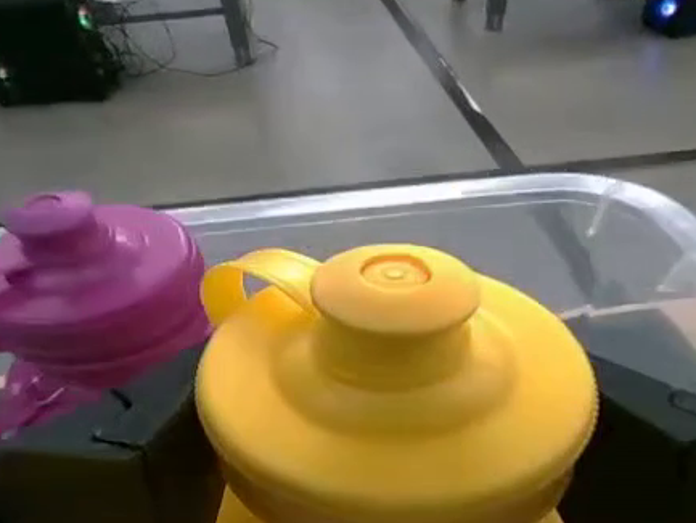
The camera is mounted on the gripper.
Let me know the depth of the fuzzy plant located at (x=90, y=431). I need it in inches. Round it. no fuzzy plant visible
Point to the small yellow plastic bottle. (x=391, y=398)
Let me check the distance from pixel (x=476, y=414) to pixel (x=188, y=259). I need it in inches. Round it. 4in
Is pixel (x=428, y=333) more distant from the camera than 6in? no
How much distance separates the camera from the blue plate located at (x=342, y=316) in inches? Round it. no blue plate in this image
